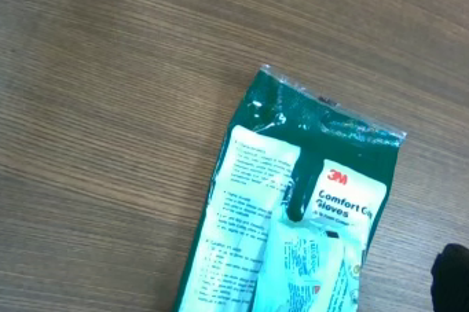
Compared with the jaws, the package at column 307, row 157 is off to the right.
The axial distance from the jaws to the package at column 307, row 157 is 20.0 cm.
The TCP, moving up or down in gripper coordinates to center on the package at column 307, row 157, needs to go 9.3 cm down.
